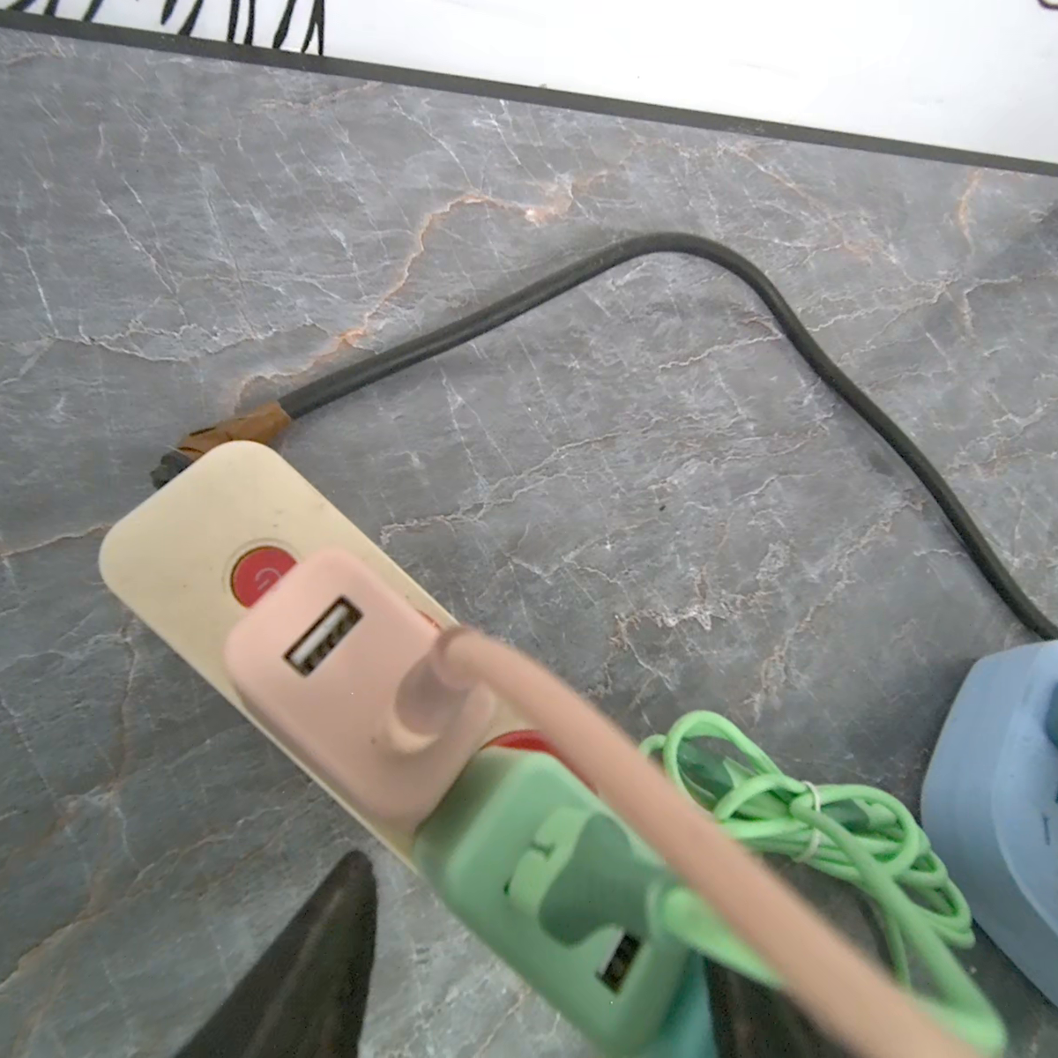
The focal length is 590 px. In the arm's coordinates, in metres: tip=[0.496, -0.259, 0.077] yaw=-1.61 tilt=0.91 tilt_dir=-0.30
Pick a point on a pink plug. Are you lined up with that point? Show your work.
Pink plug: at (383, 729)
Where the gripper would land if it went straight down: (539, 870)
Offset right in the image ≈ -0.027 m
Offset up in the image ≈ 0.019 m
Image right, in the arm's axes = (cos(yaw), sin(yaw)) = (cos(-1.61), sin(-1.61)) = (-0.039, -0.999)
Image up, in the arm's axes = (-sin(yaw), cos(yaw)) = (0.999, -0.039)
Move = offset right * image right + offset up * image up = -0.027 * (-0.039, -0.999) + 0.019 * (0.999, -0.039) = (0.020, 0.026) m
Goal = tip + move = (0.496, -0.259) + (0.020, 0.026) = (0.516, -0.233) m
Length of the move = sqrt(0.020^2 + 0.026^2) = 0.033 m
Lined up (within 0.02 m)? 0.033 >= 0.02, so no
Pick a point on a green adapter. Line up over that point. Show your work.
Green adapter: at (607, 979)
Where the gripper would land if it went straight down: (539, 870)
Offset right in the image ≈ 0.009 m
Offset up in the image ≈ -0.014 m
Image right, in the arm's axes = (cos(yaw), sin(yaw)) = (cos(-1.61), sin(-1.61)) = (-0.039, -0.999)
Image up, in the arm's axes = (-sin(yaw), cos(yaw)) = (0.999, -0.039)
Move = offset right * image right + offset up * image up = 0.009 * (-0.039, -0.999) + (-0.014) * (0.999, -0.039) = (-0.014, -0.008) m
Goal = tip + move = (0.496, -0.259) + (-0.014, -0.008) = (0.482, -0.267) m
Length of the move = sqrt((-0.014)^2 + (-0.008)^2) = 0.016 m
Already lined up (within 0.02 m)? 0.016 < 0.02, so yes
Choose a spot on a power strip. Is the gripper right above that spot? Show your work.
Power strip: at (1036, 850)
Where the gripper would land if it went straight down: (539, 870)
Offset right in the image ≈ 0.171 m
Offset up in the image ≈ -0.004 m
Image right, in the arm's axes = (cos(yaw), sin(yaw)) = (cos(-1.61), sin(-1.61)) = (-0.039, -0.999)
Image up, in the arm's axes = (-sin(yaw), cos(yaw)) = (0.999, -0.039)
Move = offset right * image right + offset up * image up = 0.171 * (-0.039, -0.999) + (-0.004) * (0.999, -0.039) = (-0.011, -0.171) m
Goal = tip + move = (0.496, -0.259) + (-0.011, -0.171) = (0.485, -0.430) m
Length of the move = sqrt((-0.011)^2 + (-0.171)^2) = 0.171 m
Lined up (within 0.02 m)? 0.171 >= 0.02, so no
